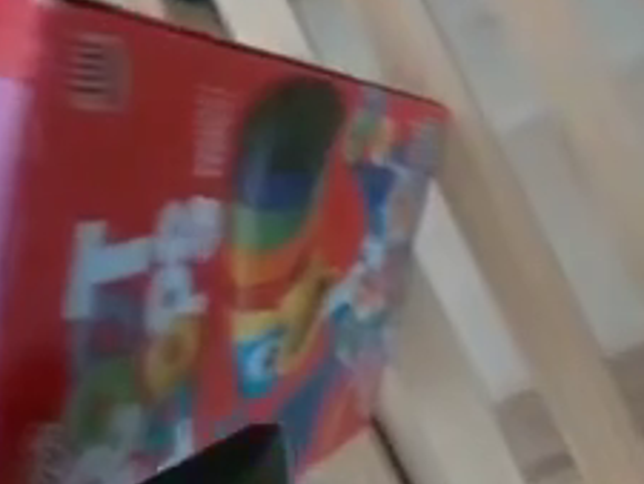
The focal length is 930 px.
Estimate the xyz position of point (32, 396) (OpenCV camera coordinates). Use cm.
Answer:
(-2.9, 1.6, 9.9)

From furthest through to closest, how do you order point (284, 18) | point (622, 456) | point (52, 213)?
point (284, 18) > point (622, 456) > point (52, 213)

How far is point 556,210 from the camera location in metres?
0.185

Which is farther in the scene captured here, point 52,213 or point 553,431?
point 553,431

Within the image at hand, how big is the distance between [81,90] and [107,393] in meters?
0.035

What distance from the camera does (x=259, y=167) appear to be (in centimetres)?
12.8

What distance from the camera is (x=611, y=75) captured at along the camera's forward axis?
7.08 inches

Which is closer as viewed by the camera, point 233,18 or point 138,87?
point 138,87

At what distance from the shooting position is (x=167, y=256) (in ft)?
0.374

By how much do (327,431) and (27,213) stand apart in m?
0.098

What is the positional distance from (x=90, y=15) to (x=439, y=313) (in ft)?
0.385

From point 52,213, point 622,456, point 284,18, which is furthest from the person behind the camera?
point 284,18

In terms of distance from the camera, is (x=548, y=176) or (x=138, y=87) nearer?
(x=138, y=87)

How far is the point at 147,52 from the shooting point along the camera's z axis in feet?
0.334

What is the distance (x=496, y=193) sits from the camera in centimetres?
18.9

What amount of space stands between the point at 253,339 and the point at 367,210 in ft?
0.127

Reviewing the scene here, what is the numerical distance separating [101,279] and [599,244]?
110mm

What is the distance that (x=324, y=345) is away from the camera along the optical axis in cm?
16.4

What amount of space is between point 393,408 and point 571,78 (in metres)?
0.080

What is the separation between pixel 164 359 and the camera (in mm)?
118

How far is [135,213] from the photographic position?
0.106m

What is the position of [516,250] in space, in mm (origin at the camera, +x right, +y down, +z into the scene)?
(40, 2, 187)

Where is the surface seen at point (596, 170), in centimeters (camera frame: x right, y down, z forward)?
(5.5, -1.4, 18.0)
